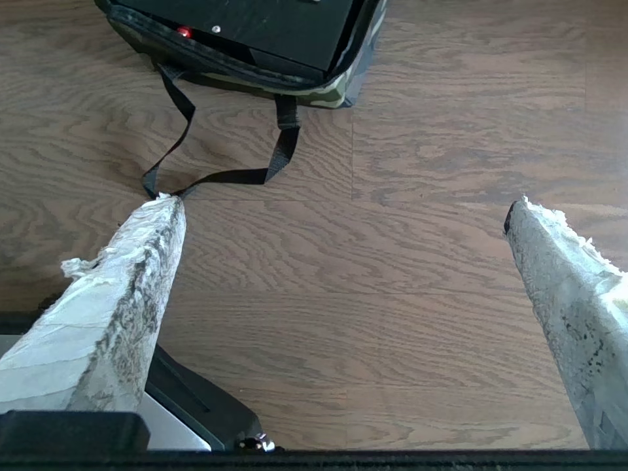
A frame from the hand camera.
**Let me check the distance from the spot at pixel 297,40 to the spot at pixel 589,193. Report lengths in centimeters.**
44.7 cm

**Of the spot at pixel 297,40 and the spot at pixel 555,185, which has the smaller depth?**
the spot at pixel 297,40

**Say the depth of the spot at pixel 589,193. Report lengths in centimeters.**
58.4 cm

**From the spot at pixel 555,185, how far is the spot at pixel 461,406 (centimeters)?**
33.7 cm

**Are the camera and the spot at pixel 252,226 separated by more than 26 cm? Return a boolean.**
true

